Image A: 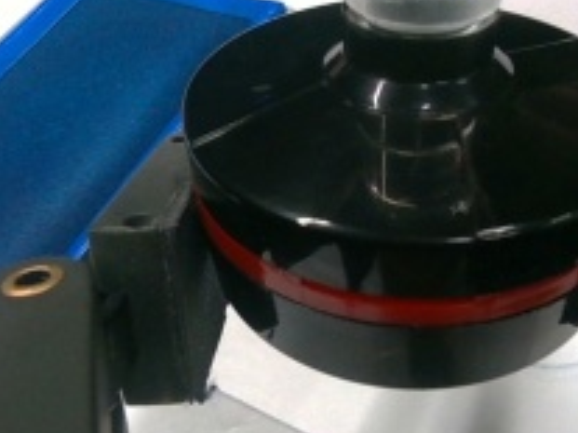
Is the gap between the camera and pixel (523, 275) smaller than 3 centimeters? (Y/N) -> N
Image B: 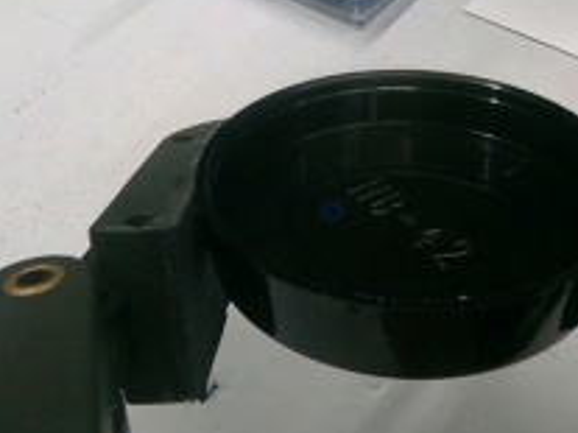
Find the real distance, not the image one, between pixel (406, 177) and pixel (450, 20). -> Around 11.9 centimeters
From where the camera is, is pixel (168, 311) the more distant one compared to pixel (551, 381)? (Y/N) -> N
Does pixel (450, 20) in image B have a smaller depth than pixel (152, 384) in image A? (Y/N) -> N
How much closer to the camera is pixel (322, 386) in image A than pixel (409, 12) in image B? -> 6.8 centimeters
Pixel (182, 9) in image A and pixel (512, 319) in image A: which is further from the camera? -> Pixel (182, 9) in image A
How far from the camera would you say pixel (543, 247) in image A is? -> Around 5.7 centimeters
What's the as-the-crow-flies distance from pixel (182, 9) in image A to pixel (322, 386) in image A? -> Around 13.2 centimeters
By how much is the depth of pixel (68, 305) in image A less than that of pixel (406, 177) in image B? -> 3.8 centimeters
